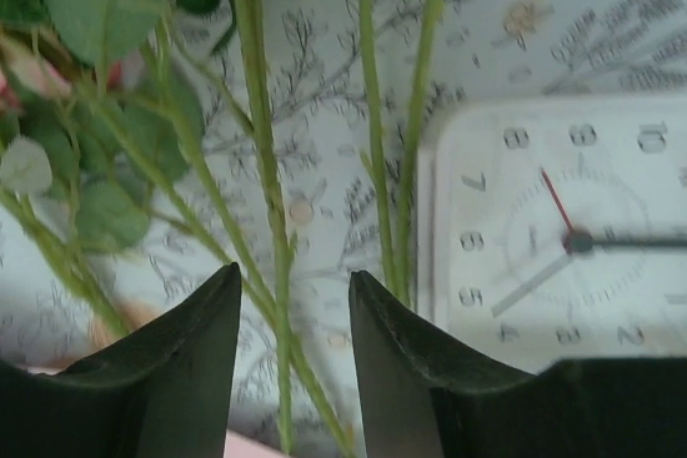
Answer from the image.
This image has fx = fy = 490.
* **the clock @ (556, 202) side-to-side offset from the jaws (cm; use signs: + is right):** +7.7
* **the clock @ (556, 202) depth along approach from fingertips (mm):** 14
